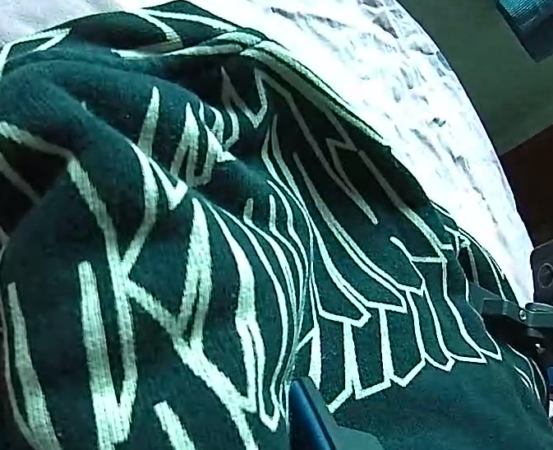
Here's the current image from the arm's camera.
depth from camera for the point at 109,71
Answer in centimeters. Estimated at 9 cm.
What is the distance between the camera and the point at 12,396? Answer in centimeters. 7 cm, roughly.
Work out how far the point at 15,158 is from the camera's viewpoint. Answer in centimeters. Estimated at 8 cm.
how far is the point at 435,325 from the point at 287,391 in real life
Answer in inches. That's roughly 3 in.
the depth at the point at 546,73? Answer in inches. I'd say 62 in.
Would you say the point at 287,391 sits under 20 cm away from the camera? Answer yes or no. yes
